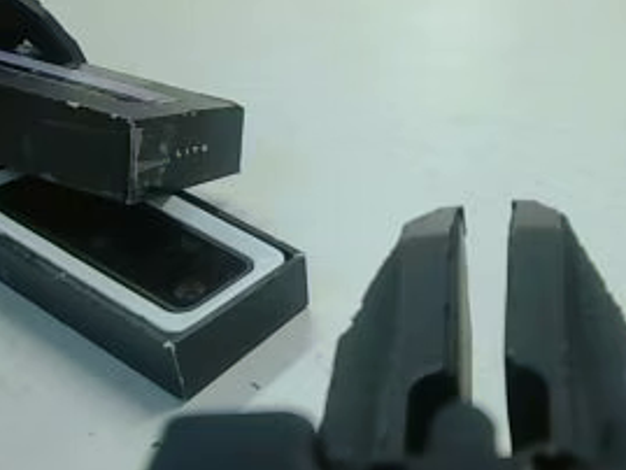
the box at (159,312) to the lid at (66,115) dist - 7.0 centimetres
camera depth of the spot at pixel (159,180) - 22.2 centimetres
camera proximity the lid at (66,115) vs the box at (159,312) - the box
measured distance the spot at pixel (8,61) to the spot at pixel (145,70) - 10.1 centimetres
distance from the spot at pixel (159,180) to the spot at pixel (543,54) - 26.0 centimetres
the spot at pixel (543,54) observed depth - 39.0 centimetres
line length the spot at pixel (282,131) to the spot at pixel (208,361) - 14.2 centimetres
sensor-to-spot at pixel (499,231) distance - 24.9 centimetres
